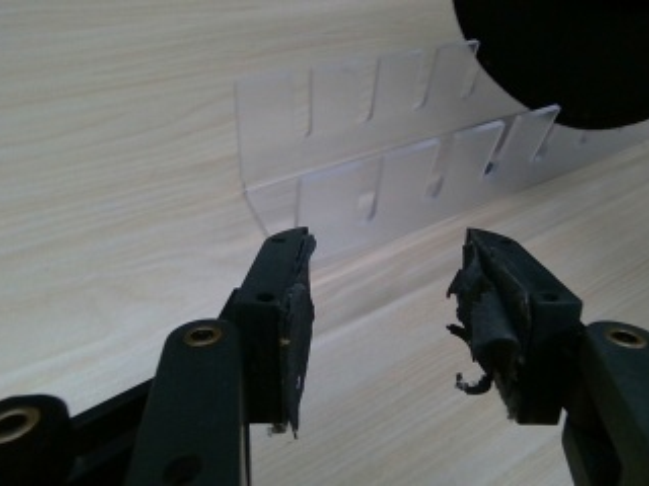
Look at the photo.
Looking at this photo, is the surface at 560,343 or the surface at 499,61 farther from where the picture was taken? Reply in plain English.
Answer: My answer is the surface at 499,61.
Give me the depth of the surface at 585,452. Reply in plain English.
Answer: 6cm or so.
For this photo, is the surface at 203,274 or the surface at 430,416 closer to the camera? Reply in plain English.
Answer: The surface at 430,416 is nearer.
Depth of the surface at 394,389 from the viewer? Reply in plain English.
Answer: Roughly 19cm from the viewpoint.
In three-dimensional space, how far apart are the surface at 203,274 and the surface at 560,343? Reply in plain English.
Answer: About 18cm apart.
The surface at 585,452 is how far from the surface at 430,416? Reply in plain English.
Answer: About 13cm apart.
